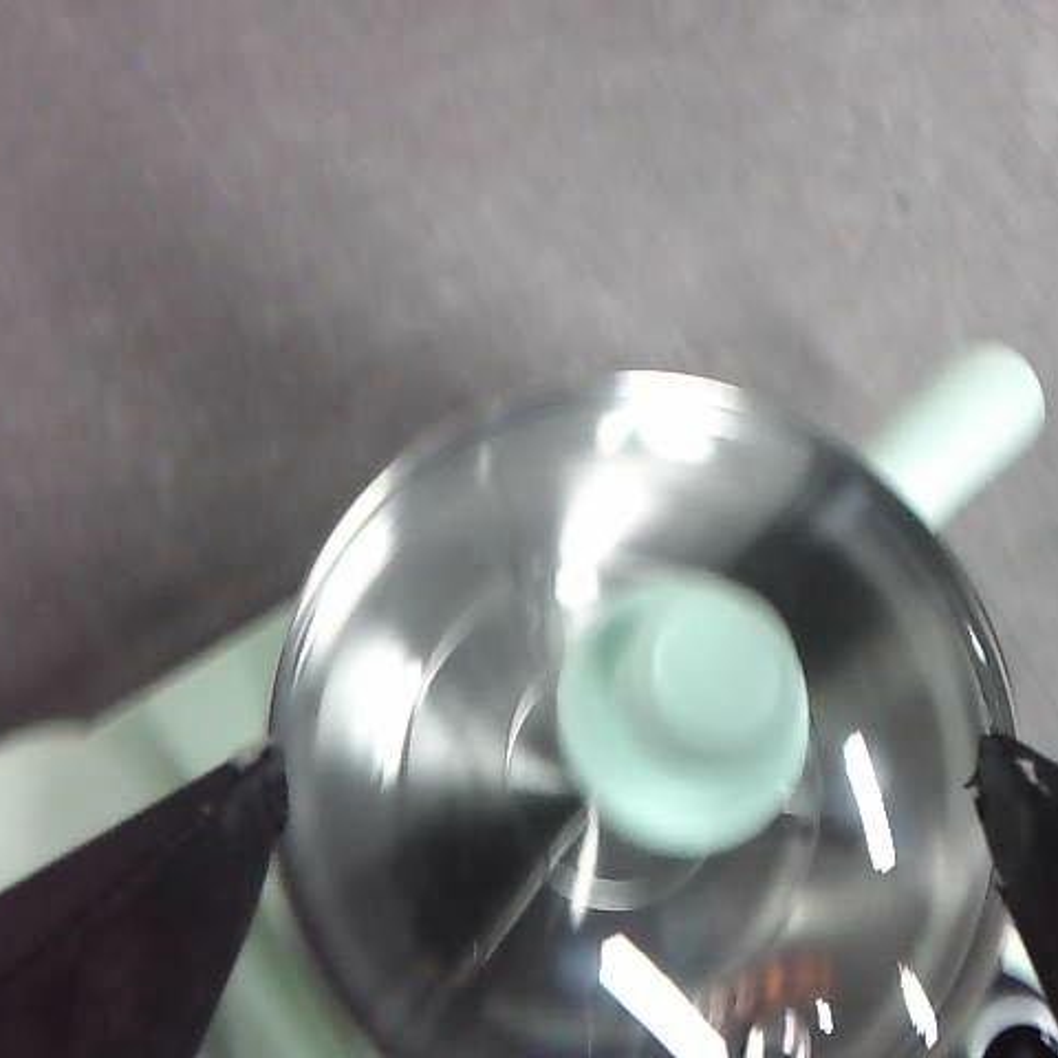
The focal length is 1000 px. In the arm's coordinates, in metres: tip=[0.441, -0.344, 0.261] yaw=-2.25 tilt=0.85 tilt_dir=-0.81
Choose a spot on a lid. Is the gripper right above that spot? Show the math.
Lid: pixel (554, 882)
Where the gripper would land: (562, 901)
Gap right in the image ≈ -0.002 m
Gap up in the image ≈ 0.005 m
Image right, in the arm's axes = (cos(yaw), sin(yaw)) = (cos(-2.25), sin(-2.25)) = (-0.628, -0.778)
Image up, in the arm's axes = (-sin(yaw), cos(yaw)) = (0.778, -0.628)
Move = gap right * image right + gap up * image up = -0.002 * (-0.628, -0.778) + 0.005 * (0.778, -0.628) = (0.005, -0.002) m
New position = tip + move = (0.441, -0.344) + (0.005, -0.002) = (0.446, -0.346) m
Length of the move = sqrt(0.005^2 + (-0.002)^2) = 0.005 m
Lined up (within 0.02 m)? 0.005 < 0.02, so yes
